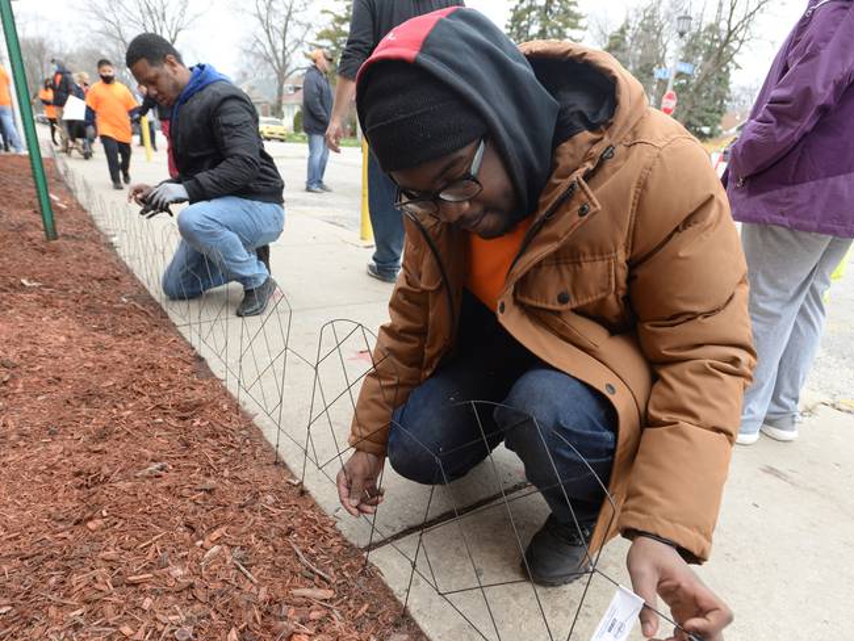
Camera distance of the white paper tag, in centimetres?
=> Roughly 78.6 centimeters
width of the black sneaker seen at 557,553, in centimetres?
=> Roughly 10.9 centimeters
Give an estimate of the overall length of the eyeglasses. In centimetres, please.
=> Roughly 14.1 centimeters
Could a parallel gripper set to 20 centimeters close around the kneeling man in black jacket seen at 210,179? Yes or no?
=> No
